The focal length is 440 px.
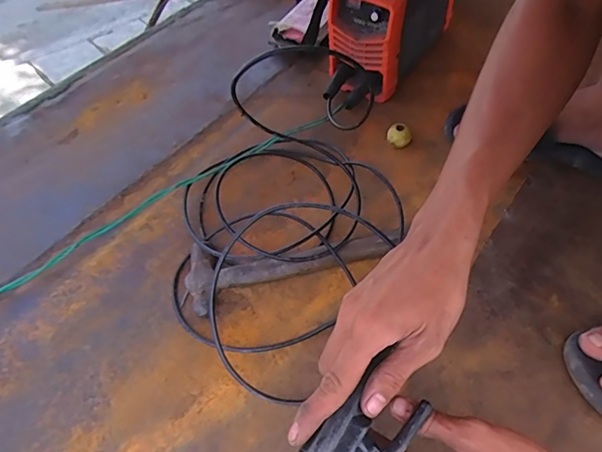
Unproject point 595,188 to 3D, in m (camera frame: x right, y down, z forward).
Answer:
(0.382, -0.048, 0.555)

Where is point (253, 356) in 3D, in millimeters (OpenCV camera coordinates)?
(-48, 133, 459)

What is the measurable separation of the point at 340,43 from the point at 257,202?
10.50 inches

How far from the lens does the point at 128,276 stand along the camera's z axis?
0.533 meters

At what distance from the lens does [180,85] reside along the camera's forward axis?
0.760 meters

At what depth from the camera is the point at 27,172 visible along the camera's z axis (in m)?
0.661

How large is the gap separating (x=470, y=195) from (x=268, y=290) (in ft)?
0.878

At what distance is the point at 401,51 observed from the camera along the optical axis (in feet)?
2.119

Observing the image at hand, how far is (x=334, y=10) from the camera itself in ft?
2.049

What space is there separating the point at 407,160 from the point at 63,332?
471mm

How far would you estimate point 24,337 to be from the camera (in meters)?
0.494

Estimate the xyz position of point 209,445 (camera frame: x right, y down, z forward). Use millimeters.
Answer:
(-82, 199, 409)

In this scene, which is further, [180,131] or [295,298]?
[180,131]

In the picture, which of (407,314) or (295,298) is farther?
(295,298)

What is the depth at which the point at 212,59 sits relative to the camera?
2.644 ft

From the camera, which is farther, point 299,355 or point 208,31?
point 208,31

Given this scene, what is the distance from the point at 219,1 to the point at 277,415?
85.2 cm

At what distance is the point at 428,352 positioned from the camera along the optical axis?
295 mm

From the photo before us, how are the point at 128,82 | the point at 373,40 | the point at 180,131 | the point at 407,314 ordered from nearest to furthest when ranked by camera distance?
the point at 407,314
the point at 373,40
the point at 180,131
the point at 128,82

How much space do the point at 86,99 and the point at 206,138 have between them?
23.8 centimetres

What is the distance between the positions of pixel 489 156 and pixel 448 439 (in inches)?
8.07

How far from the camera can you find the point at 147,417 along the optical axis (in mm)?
429

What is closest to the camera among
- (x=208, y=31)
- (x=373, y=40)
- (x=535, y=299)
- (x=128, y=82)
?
(x=535, y=299)
